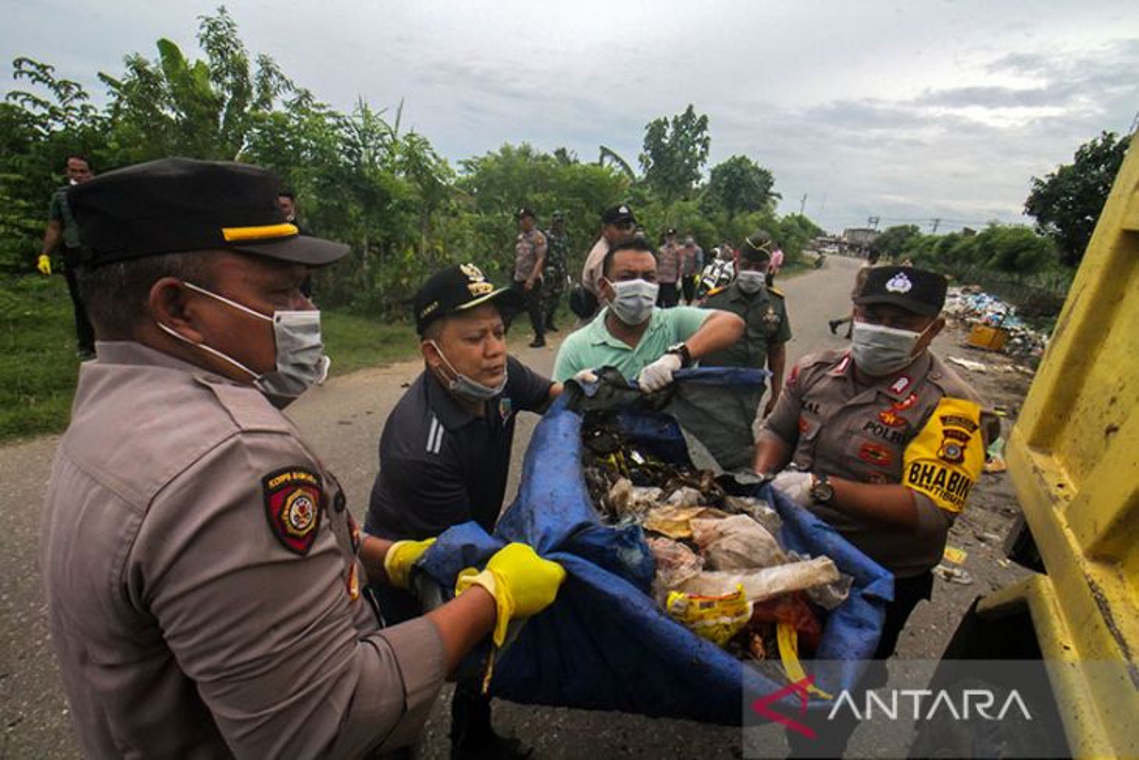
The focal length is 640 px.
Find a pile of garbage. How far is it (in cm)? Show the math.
Location: (710, 550)
Edge pixels: (582, 437), (816, 643)
Apparent size = sqrt((816 - 582)^2 + (643 - 437)^2) = 312 px
True size: about 48.3 cm
Depth = focal length * true size / apparent size = 640 * 48.3 / 312 = 99.1 cm
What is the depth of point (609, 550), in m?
0.913
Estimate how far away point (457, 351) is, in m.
1.343
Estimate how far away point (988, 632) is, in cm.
100.0
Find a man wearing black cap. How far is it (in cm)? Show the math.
Location: (755, 319)
Edge pixels: (746, 239), (765, 415)
Apparent size = sqrt((765 - 746)^2 + (415 - 239)^2) = 177 px
True size: about 79.6 cm
Depth = focal length * true size / apparent size = 640 * 79.6 / 177 = 287.8 cm
